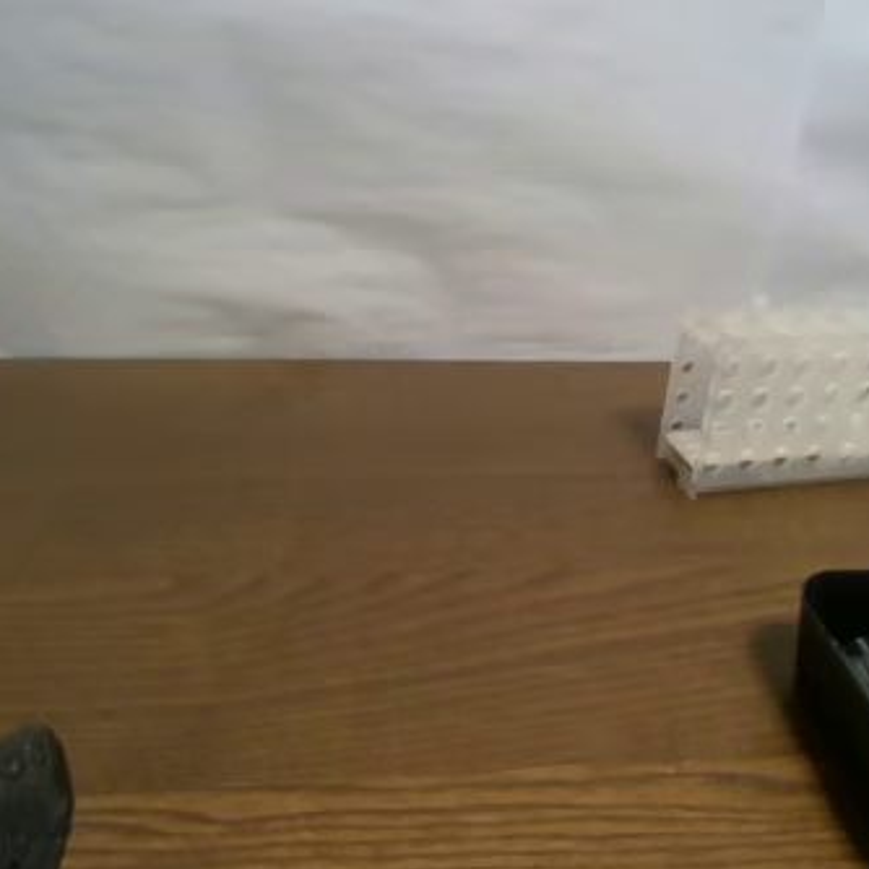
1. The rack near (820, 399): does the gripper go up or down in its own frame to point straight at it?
down
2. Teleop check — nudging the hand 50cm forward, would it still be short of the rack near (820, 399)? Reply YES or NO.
NO
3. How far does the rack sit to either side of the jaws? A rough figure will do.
18cm to the right
